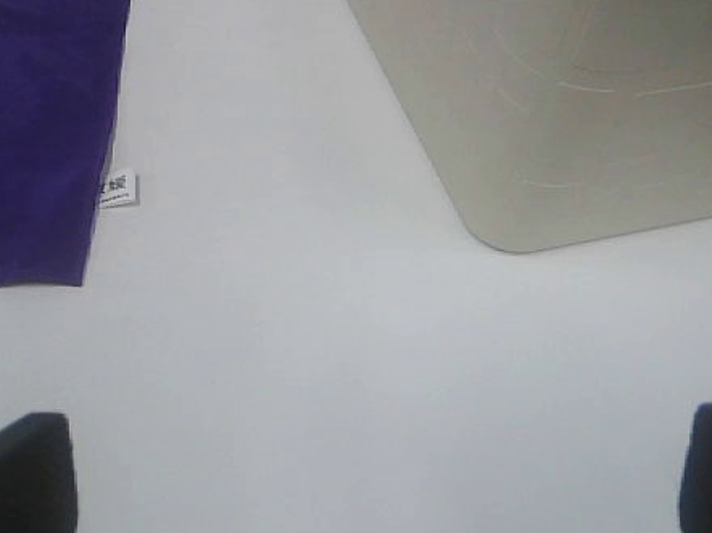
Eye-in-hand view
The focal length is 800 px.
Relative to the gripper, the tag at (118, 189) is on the left.
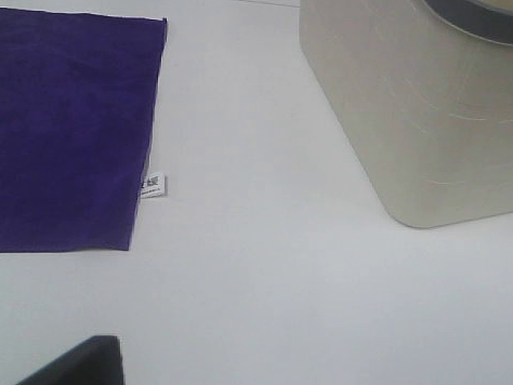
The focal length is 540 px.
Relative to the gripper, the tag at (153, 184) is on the left.
